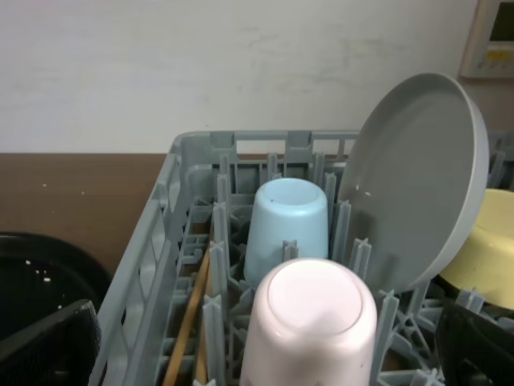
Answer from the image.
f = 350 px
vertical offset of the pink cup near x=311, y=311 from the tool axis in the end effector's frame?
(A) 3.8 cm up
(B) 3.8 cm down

(B)

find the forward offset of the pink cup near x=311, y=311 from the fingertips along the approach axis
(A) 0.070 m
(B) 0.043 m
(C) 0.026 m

(B)

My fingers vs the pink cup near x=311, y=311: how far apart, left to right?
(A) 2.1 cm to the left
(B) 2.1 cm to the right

(B)

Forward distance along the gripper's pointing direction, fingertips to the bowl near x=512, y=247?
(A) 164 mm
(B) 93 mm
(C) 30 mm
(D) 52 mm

(A)

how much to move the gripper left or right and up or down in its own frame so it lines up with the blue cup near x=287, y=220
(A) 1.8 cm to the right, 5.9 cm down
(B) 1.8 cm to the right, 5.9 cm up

(A)

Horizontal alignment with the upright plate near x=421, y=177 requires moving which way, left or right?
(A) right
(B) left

(A)

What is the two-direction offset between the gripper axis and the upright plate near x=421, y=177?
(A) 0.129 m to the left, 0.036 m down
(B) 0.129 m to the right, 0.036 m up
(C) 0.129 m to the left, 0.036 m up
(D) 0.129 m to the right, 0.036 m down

(D)

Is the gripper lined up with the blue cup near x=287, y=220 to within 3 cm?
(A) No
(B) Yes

(A)

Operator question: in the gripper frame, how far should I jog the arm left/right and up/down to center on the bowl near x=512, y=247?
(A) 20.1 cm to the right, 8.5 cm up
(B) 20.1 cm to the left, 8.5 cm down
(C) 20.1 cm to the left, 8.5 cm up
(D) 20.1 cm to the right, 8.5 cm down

(D)

